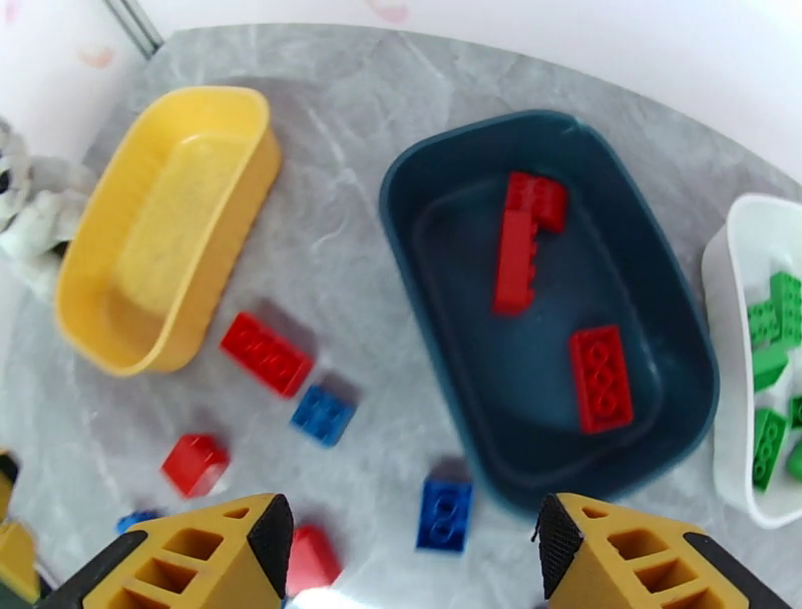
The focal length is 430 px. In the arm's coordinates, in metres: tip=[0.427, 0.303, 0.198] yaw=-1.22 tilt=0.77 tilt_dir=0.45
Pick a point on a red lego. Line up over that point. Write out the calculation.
Red lego: at (249, 341)
Going straight down, the gripper lands at: (444, 460)
Gap right in the image ~ -0.134 m
Gap up in the image ~ 0.079 m
Image right, in the arm's axes = (cos(yaw), sin(yaw)) = (cos(-1.22), sin(-1.22)) = (0.344, -0.939)
Image up, in the arm's axes = (-sin(yaw), cos(yaw)) = (0.939, 0.344)
Move = gap right * image right + gap up * image up = -0.134 * (0.344, -0.939) + 0.079 * (0.939, 0.344) = (0.028, 0.153) m
New position = tip + move = (0.427, 0.303) + (0.028, 0.153) = (0.455, 0.456) m
Length of the move = sqrt(0.028**2 + 0.153**2) = 0.156 m
Lined up already (within 0.02 m)? 0.156 >= 0.02, so no
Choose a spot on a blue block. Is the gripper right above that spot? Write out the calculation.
Blue block: at (446, 500)
Going straight down, the gripper lands at: (444, 460)
Gap right in the image ~ 0.001 m
Gap up in the image ~ -0.025 m
Image right, in the arm's axes = (cos(yaw), sin(yaw)) = (cos(-1.22), sin(-1.22)) = (0.344, -0.939)
Image up, in the arm's axes = (-sin(yaw), cos(yaw)) = (0.939, 0.344)
Move = gap right * image right + gap up * image up = 0.001 * (0.344, -0.939) + (-0.025) * (0.939, 0.344) = (-0.023, -0.010) m
New position = tip + move = (0.427, 0.303) + (-0.023, -0.010) = (0.404, 0.293) m
Length of the move = sqrt((-0.023)**2 + (-0.010)**2) = 0.025 m
Lined up (within 0.02 m)? 0.025 >= 0.02, so no
